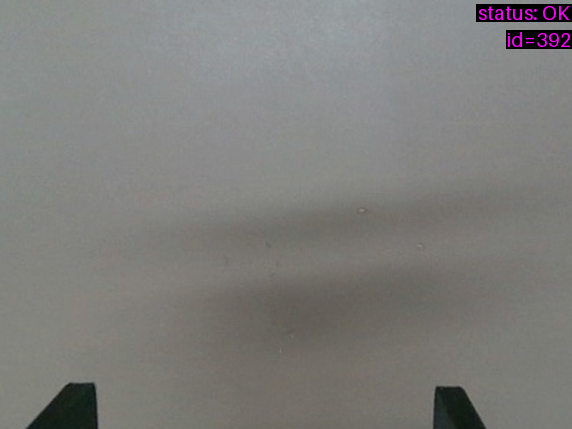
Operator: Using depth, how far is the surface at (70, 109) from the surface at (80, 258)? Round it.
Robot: 0.13 meters.
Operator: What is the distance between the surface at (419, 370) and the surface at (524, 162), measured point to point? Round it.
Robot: 0.21 meters.
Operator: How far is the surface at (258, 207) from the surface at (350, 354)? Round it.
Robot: 0.16 meters.
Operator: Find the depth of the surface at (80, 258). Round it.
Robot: 0.52 meters.
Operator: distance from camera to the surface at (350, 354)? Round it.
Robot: 0.52 meters.
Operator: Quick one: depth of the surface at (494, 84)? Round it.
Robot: 0.46 meters.
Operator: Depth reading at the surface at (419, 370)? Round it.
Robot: 0.52 meters.
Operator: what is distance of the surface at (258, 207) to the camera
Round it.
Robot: 0.50 meters.
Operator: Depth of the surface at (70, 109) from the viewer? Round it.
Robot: 0.50 meters.
